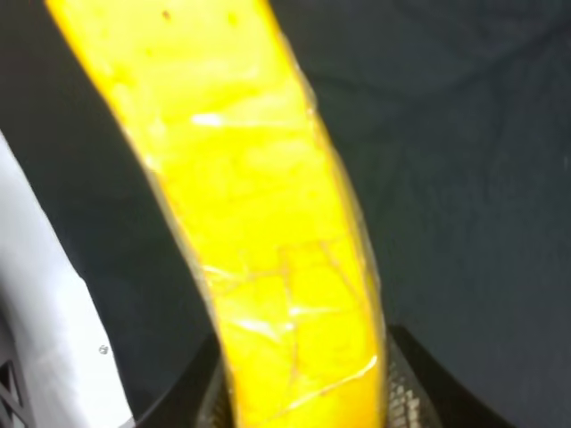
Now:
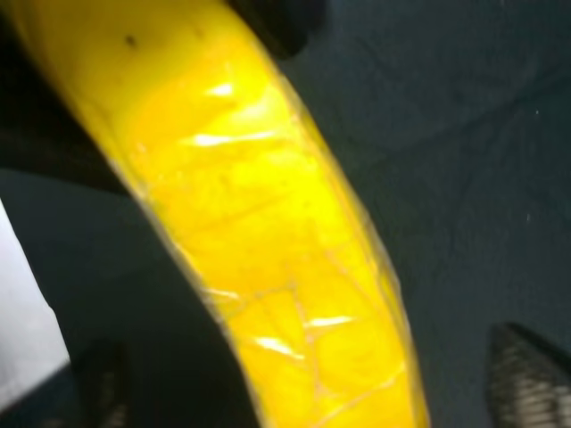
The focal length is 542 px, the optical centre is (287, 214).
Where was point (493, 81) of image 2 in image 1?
[523, 14]
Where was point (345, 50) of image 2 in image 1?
out of view
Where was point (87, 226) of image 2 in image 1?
[111, 195]
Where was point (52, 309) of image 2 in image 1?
[82, 279]
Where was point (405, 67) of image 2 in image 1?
[427, 5]
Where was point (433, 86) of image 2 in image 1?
[458, 24]
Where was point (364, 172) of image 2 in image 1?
[388, 121]
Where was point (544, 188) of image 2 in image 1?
out of view
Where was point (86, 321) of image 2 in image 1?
[117, 289]
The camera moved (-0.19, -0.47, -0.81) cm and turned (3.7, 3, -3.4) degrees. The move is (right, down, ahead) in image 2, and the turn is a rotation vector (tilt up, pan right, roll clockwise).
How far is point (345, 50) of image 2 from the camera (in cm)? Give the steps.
In image 1: out of view, so can't triangulate
Depth by eye ≈ 32.6 cm
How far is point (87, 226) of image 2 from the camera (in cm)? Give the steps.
In image 1: (111, 195)
Lens distortion: small
Corrected for the turn = (111, 195) rotated by (-3.7, -3, 3.4) degrees = (80, 219)
Parallax in x = 80 - 87 = -7 px, too small to triangulate
Depth by eye ≈ 34.2 cm
